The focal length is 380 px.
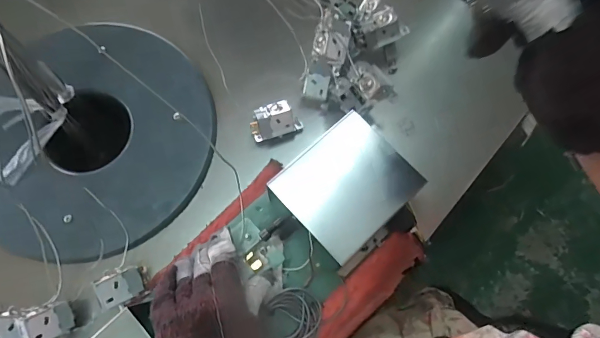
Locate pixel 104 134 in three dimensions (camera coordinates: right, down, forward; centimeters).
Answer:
(-26.7, -4.7, 51.6)

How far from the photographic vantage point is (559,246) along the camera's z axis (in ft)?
4.358

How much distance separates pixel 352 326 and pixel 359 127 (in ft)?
0.690

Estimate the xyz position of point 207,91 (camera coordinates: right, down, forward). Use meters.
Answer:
(-0.124, -0.104, 0.507)

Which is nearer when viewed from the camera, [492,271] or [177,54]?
[177,54]

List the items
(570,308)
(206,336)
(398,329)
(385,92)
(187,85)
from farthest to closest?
(570,308), (187,85), (385,92), (398,329), (206,336)

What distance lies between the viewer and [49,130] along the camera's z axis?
44.8cm

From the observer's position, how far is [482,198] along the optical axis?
1312 millimetres

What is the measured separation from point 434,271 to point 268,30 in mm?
1040

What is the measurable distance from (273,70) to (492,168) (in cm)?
102.3

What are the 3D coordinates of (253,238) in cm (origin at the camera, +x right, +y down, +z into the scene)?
(-5.0, 7.4, 40.3)

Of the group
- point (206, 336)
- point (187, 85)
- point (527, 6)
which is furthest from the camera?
point (187, 85)

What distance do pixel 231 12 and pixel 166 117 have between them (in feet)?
0.564

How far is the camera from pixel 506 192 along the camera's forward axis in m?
1.295

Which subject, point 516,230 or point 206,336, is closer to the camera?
point 206,336

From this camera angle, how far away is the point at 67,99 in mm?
476

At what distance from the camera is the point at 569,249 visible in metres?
1.315

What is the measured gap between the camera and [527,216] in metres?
1.290

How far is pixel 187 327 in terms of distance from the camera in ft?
0.973

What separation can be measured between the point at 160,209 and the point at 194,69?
0.634 ft

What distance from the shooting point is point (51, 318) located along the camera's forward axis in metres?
0.390

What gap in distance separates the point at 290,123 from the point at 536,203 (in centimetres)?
116.9
